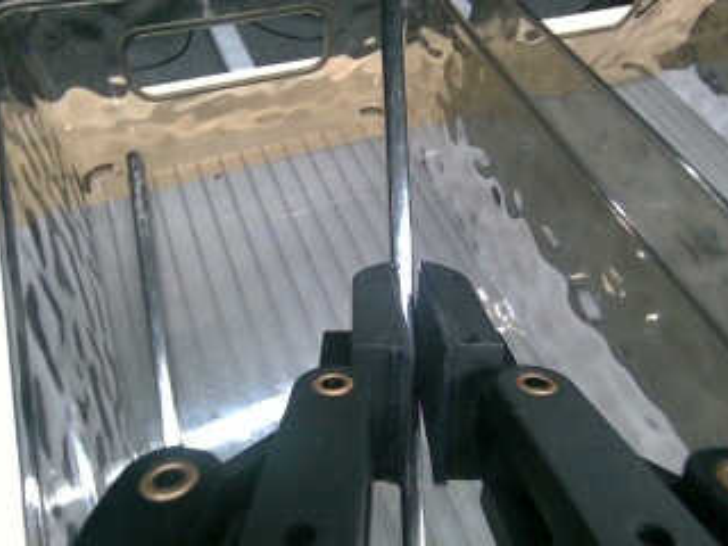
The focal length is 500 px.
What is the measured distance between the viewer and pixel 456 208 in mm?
219

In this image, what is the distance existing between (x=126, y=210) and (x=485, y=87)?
15.4 centimetres

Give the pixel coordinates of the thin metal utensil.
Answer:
(399, 171)

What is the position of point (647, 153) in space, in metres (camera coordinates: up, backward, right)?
(0.039, -0.162, 0.093)

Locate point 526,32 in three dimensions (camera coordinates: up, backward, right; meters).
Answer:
(0.095, -0.194, 0.064)

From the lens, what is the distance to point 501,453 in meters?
0.071

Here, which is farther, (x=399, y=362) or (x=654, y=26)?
(x=654, y=26)

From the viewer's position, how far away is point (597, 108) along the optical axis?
0.174m

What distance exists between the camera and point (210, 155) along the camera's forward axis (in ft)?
0.752

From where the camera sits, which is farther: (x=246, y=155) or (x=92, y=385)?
(x=246, y=155)

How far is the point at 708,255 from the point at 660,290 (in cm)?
3.4

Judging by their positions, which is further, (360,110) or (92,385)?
(360,110)

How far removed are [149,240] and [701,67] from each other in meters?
0.322

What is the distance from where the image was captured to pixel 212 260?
201 millimetres

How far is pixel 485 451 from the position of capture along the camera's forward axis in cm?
7.8

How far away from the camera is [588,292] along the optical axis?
0.160 metres

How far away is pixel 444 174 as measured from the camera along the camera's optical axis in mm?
220

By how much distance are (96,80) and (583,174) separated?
18.0 centimetres
